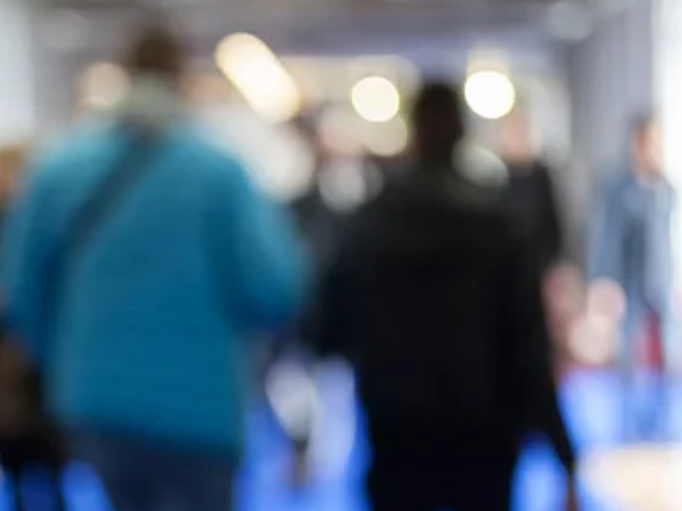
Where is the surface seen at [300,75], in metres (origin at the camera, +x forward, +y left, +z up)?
(23.14, 0.50, 2.21)

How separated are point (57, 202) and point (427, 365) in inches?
31.5

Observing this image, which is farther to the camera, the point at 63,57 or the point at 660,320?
the point at 63,57

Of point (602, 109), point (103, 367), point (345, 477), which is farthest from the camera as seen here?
point (602, 109)

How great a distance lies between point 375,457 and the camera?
3793 mm

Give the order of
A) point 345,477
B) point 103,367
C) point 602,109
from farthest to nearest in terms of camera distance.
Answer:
point 602,109
point 345,477
point 103,367

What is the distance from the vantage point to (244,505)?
28.3 ft

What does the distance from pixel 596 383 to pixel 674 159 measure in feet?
6.29

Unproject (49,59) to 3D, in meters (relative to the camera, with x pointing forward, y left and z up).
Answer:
(20.58, 3.20, 2.15)

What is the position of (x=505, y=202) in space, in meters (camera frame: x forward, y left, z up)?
(3.90, -0.34, 0.11)

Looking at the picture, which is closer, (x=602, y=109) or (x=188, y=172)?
(x=188, y=172)

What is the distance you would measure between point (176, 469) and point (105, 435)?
0.15 m

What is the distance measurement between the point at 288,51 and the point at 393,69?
1.71 metres

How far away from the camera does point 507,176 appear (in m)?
10.2

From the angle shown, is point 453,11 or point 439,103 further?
point 453,11

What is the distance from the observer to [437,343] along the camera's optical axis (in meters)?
3.73

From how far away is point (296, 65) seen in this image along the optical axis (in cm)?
2222

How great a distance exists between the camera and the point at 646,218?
10.6m

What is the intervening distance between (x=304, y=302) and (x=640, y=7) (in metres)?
13.3

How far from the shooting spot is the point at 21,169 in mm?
6142

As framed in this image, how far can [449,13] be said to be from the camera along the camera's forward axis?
21.3 meters

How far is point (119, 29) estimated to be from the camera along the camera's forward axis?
21004 millimetres

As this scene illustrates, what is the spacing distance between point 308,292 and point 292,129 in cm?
510
